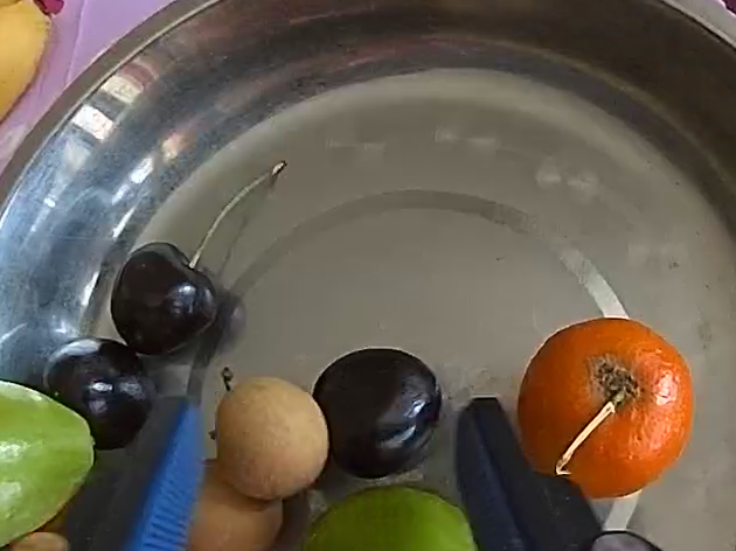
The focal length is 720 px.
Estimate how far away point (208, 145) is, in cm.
19.6
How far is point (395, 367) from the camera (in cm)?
15.1
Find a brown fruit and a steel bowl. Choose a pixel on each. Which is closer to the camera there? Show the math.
Brown fruit: at (272, 432), depth ≈ 14.1 cm
Steel bowl: at (526, 137), depth ≈ 17.9 cm
Depths: 14.1 < 17.9
Closer to the camera: brown fruit
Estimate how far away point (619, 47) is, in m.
0.161
